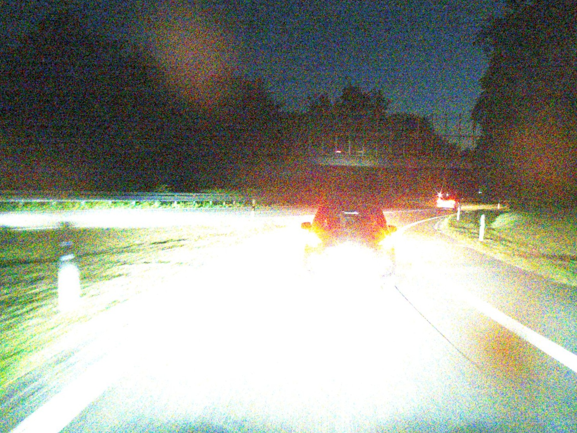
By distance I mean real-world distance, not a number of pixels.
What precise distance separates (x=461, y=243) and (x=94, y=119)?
44694 millimetres

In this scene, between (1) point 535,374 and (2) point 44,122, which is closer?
(1) point 535,374

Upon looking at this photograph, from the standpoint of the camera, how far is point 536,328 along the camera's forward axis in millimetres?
8542

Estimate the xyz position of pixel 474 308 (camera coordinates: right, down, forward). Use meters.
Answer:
(2.86, 1.35, 10.07)

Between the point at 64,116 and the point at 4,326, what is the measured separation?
50.6 meters

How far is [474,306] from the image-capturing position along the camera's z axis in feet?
33.6

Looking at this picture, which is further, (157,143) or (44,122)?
(157,143)

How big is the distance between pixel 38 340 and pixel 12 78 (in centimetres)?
4945

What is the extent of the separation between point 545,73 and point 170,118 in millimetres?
43423

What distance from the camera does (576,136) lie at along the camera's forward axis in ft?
74.0

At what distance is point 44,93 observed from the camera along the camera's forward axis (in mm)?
52618

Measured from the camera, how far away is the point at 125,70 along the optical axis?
216 feet

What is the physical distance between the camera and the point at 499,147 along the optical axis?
130 ft

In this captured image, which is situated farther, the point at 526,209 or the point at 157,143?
the point at 157,143

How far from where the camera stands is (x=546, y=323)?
29.4 feet

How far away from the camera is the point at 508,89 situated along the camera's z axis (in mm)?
35875

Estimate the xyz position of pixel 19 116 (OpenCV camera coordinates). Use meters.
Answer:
(-20.91, -7.46, 53.44)

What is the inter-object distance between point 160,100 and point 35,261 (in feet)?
186

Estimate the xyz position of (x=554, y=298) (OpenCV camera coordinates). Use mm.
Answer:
(4741, 1394, 11602)

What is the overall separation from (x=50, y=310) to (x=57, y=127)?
48.4 meters

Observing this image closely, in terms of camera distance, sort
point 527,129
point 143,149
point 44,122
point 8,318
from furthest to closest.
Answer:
point 143,149 → point 44,122 → point 527,129 → point 8,318

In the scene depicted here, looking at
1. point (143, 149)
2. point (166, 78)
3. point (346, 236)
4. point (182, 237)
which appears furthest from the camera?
point (166, 78)

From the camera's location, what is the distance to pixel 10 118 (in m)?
54.3
